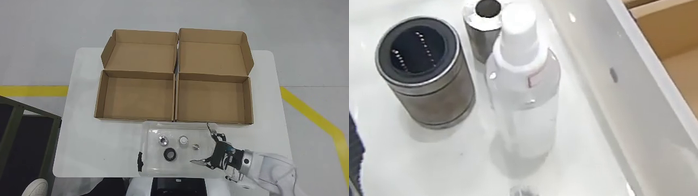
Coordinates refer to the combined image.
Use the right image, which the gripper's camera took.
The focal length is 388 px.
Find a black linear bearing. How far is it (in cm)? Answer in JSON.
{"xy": [424, 78], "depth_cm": 22.3}
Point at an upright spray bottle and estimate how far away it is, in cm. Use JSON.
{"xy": [524, 89], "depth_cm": 18.1}
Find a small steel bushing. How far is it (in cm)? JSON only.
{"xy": [482, 27], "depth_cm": 26.6}
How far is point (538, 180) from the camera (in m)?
0.263
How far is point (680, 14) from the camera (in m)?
0.267
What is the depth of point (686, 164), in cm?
19.0
